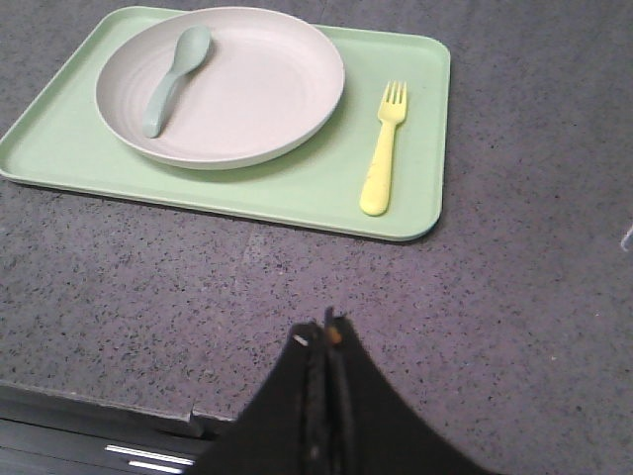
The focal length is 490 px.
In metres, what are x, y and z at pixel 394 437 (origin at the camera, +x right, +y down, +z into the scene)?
(0.011, 0.029, 0.068)

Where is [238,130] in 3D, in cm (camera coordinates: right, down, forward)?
(-6.8, -8.7, 44.5)

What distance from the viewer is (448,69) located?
48.2cm

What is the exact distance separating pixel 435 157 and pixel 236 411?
25.9 centimetres

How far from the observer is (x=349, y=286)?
0.35 meters

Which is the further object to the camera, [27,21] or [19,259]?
[27,21]

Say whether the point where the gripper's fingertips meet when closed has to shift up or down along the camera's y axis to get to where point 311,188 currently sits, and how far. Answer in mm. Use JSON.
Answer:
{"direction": "up", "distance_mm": 63}

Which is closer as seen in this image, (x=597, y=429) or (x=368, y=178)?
(x=597, y=429)

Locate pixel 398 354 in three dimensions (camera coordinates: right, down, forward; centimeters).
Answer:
(5.5, 8.3, 31.5)

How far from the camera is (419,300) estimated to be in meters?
0.34

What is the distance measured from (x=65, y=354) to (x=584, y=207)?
0.39 meters

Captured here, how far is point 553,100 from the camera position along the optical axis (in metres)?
0.47

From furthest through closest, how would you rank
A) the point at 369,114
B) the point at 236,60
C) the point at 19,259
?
the point at 236,60 → the point at 369,114 → the point at 19,259

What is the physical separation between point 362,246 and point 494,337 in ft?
0.36

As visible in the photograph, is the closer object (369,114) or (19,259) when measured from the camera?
(19,259)

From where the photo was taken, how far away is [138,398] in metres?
0.30

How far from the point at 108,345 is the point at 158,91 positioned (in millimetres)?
245

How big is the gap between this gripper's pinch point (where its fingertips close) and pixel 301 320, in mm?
218

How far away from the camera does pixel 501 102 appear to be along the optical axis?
0.47 meters

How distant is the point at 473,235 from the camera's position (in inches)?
14.64

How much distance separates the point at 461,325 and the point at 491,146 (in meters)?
0.18

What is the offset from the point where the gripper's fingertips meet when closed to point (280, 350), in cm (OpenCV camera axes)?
(-2.4, 4.9, 20.2)

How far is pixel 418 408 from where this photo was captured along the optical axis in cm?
29.5

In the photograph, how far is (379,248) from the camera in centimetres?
36.6

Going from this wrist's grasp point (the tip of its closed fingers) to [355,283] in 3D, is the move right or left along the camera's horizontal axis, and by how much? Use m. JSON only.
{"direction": "right", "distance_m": 0.027}

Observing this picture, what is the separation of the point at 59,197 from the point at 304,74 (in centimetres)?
25.3

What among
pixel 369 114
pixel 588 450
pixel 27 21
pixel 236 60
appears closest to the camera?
pixel 588 450
